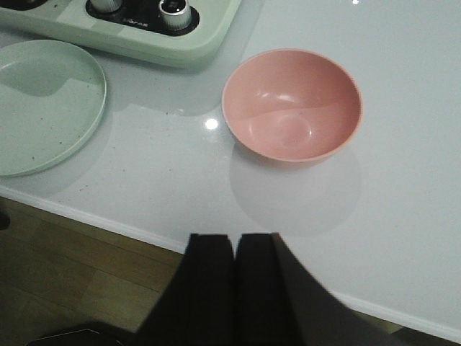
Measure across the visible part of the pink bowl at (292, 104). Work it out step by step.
Actual span ≈ 13.0 cm
Edges: (222, 105), (360, 105)
Apparent span = 360 − 222 = 138 px
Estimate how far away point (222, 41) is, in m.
0.41
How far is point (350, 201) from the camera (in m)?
0.35
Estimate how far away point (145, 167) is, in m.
0.38
